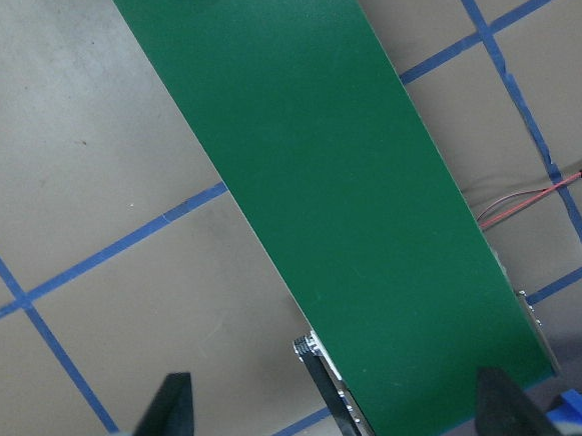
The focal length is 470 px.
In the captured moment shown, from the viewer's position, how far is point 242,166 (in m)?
0.34

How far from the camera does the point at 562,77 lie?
40.0 cm

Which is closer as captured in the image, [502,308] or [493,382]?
[493,382]

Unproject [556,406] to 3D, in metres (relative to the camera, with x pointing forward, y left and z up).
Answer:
(0.449, -0.258, -0.183)

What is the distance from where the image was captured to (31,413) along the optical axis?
45.2 centimetres

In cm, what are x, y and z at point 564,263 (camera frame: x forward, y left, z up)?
(42.7, -25.3, -4.2)

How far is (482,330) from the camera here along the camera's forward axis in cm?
36.3

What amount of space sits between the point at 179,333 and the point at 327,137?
9.25 inches

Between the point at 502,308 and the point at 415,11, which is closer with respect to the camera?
the point at 502,308

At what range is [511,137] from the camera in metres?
0.41

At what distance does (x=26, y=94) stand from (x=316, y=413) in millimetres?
393

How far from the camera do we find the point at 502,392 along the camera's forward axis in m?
0.13

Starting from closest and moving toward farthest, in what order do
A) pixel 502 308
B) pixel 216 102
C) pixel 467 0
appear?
pixel 216 102, pixel 502 308, pixel 467 0

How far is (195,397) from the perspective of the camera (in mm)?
450

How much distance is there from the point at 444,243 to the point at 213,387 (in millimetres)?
257

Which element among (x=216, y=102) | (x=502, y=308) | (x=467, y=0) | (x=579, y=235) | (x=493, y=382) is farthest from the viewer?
(x=579, y=235)

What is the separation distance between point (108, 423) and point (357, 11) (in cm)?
43.0

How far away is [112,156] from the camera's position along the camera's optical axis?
41.3 centimetres

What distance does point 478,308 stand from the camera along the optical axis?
360 millimetres

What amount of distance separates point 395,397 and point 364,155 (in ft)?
0.64

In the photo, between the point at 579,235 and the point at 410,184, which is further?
the point at 579,235

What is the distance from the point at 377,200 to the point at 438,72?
0.461ft

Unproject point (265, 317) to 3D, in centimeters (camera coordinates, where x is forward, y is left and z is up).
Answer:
(43.7, 2.3, -9.3)
